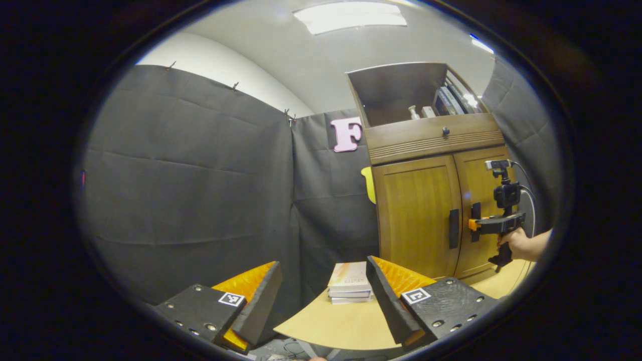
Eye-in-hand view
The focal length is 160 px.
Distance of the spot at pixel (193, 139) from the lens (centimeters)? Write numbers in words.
Fifty-nine centimetres.
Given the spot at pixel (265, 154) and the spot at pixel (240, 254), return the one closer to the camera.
The spot at pixel (240, 254).
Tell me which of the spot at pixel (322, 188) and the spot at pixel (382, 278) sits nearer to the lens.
The spot at pixel (382, 278).
